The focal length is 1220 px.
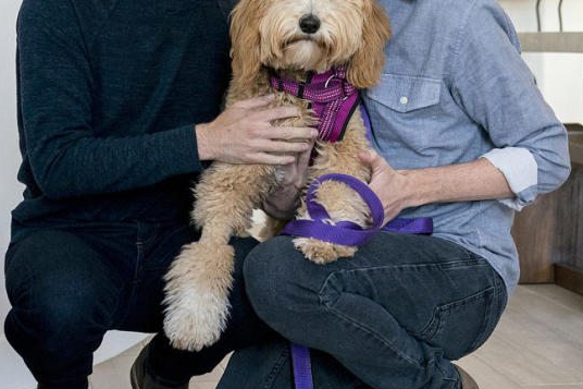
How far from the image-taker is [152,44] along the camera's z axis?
2013mm

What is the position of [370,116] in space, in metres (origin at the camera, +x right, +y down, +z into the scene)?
(0.13, -0.13, 1.98)

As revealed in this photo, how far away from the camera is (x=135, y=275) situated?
6.64ft

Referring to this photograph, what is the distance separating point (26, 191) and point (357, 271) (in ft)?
2.09

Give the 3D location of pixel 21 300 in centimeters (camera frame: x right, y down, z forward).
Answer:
(-43, 17, 194)

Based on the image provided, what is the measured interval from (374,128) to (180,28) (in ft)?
1.21

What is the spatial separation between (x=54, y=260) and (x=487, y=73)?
74 centimetres

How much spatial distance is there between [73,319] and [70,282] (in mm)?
58

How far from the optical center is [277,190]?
1.94m

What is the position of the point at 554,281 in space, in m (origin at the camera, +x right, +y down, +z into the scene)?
(0.83, 0.27, 3.88)

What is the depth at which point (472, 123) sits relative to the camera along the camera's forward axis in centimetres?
198

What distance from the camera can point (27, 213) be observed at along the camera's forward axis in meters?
2.06

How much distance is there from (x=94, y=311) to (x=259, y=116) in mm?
409

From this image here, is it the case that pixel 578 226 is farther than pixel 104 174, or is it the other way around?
pixel 578 226

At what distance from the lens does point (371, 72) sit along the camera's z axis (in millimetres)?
1819

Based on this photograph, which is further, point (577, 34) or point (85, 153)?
point (577, 34)

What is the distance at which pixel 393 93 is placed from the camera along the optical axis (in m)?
1.96

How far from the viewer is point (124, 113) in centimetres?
202

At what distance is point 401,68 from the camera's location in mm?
1955

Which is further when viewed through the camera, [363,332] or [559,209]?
[559,209]

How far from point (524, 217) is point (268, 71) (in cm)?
215
